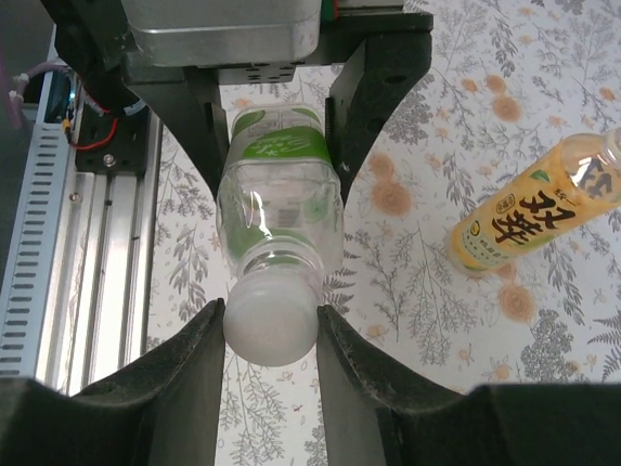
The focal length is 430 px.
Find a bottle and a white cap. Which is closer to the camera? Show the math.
Bottle: pixel (280, 210), depth ≈ 17.1 cm
White cap: pixel (270, 319), depth ≈ 13.9 cm
Compare the depths: 13.9 < 17.1
Closer: white cap
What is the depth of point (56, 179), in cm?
43.5
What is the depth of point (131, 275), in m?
0.411
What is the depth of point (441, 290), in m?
0.445
